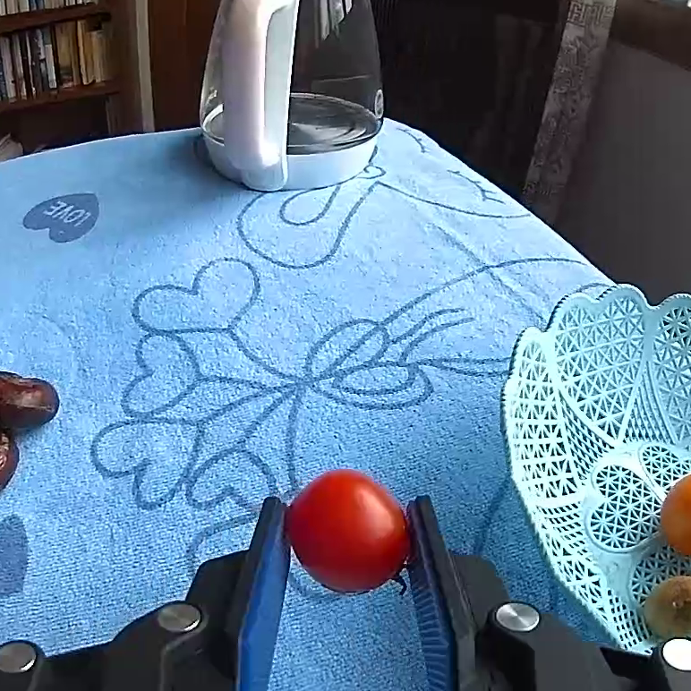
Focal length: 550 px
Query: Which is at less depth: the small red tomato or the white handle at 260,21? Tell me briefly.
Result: The small red tomato, it seems.
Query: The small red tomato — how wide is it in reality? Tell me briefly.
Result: Something like 2.4 cm.
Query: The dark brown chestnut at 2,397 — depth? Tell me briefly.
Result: It's roughly 20.4 cm from the lens.
